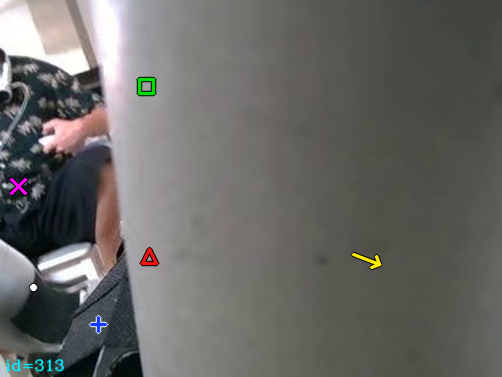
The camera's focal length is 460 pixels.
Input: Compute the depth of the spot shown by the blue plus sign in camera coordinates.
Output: 7.0 centimeters.
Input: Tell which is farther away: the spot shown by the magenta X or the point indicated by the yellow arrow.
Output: The spot shown by the magenta X.
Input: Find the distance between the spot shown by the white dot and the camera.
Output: 33.3 centimeters.
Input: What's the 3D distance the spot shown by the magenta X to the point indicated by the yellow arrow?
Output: 128.1 centimeters.
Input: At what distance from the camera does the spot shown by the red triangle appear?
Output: 5.8 centimeters.
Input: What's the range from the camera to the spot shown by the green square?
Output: 4.9 centimeters.
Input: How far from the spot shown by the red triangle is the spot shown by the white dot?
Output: 31.8 centimeters.
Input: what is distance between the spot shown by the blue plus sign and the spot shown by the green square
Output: 3.9 centimeters.
